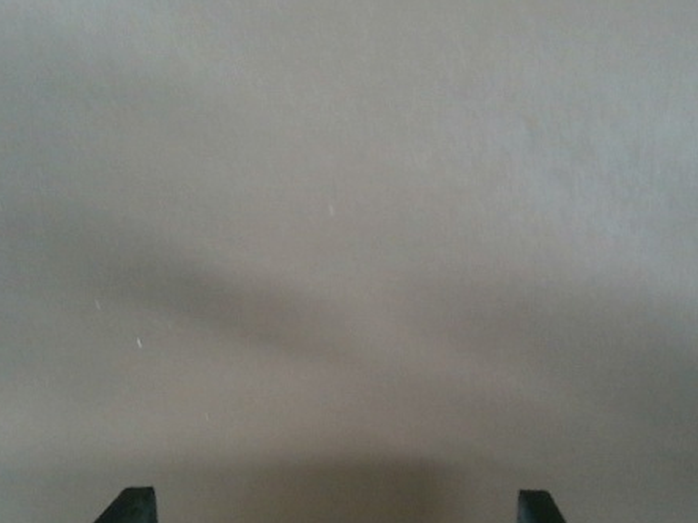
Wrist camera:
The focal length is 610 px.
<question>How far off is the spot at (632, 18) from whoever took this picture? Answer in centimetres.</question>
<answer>Estimated at 26.1 cm.</answer>
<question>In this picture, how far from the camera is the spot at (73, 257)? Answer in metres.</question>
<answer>Close to 0.280 m.</answer>
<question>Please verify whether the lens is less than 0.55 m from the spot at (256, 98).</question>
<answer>yes</answer>
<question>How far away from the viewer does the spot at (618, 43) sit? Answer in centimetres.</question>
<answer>It's about 26.3 cm away.</answer>
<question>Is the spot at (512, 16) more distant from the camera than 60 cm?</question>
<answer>no</answer>
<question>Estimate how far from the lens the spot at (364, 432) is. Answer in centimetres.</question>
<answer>29.9 cm from the camera.</answer>
